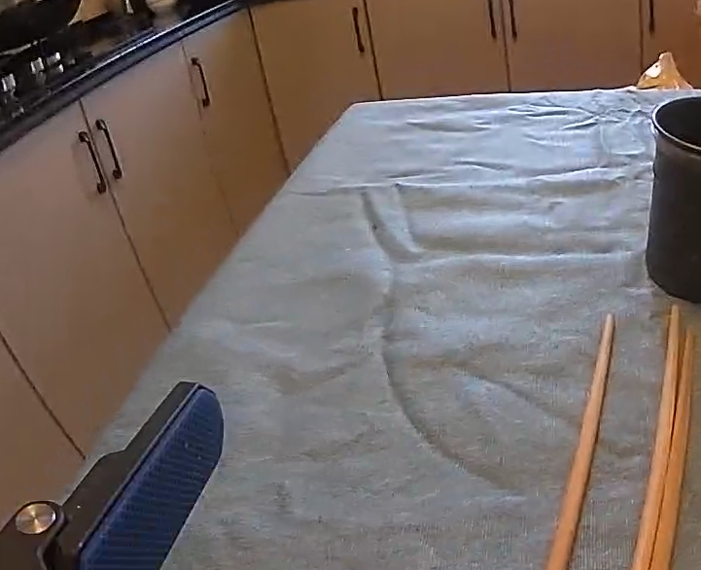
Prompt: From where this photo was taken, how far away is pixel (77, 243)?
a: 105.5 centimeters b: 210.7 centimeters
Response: a

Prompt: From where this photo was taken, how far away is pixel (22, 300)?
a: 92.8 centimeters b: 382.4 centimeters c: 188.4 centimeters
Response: a

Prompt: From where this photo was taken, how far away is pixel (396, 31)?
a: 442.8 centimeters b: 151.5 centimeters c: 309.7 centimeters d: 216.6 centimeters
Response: b

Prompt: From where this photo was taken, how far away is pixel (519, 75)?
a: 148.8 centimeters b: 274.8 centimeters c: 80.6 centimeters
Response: a

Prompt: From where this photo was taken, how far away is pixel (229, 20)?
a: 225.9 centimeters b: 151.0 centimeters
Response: b

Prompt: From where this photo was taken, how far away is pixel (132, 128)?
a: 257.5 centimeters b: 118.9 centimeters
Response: b

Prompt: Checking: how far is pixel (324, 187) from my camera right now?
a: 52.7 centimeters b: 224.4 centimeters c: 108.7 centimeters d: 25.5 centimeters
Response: a

